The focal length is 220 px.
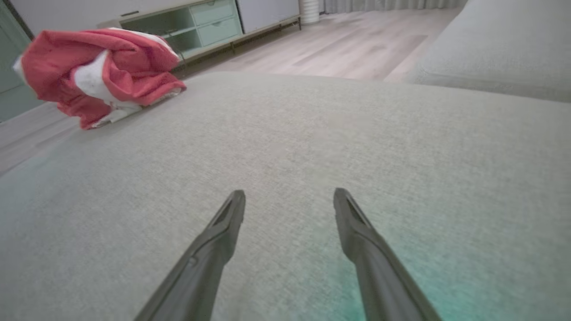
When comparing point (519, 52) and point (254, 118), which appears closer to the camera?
point (254, 118)

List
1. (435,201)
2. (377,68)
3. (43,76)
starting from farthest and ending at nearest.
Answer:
(377,68)
(43,76)
(435,201)

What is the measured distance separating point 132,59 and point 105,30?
48mm

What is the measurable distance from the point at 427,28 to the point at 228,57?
183.6cm

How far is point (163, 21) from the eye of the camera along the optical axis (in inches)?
64.34

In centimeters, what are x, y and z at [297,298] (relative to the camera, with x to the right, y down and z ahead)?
(0.5, 5.4, 10.0)

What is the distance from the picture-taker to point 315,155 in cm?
16.8

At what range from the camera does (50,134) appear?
141.9 cm

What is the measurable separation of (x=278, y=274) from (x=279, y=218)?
0.033 meters

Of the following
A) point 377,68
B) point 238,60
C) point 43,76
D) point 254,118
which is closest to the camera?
point 254,118

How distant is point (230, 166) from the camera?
0.587ft

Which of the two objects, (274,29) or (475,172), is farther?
(274,29)

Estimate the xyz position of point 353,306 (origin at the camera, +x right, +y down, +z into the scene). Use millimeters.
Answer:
(29, 54, 93)

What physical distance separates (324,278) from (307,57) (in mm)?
1937

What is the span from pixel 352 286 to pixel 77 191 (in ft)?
0.852

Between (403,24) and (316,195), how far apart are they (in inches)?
107.30

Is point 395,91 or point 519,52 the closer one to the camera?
point 395,91

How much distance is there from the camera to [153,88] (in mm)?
338

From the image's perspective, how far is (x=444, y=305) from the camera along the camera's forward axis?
0.282ft

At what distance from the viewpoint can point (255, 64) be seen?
71.62 inches

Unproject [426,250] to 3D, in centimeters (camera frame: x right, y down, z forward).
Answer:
(6.6, 3.4, 10.3)

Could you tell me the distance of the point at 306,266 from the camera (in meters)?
0.109

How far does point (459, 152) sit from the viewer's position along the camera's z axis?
145 mm
